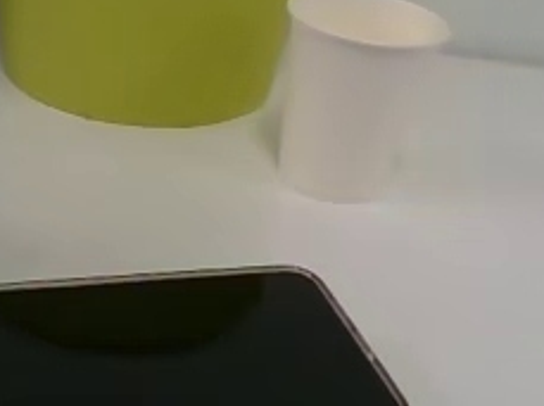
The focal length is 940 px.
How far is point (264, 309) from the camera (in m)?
0.296
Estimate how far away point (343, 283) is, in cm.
38.4
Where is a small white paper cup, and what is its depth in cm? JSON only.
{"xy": [362, 91], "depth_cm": 40.0}
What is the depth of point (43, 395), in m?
0.252
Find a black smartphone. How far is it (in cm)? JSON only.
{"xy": [98, 383], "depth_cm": 25.8}
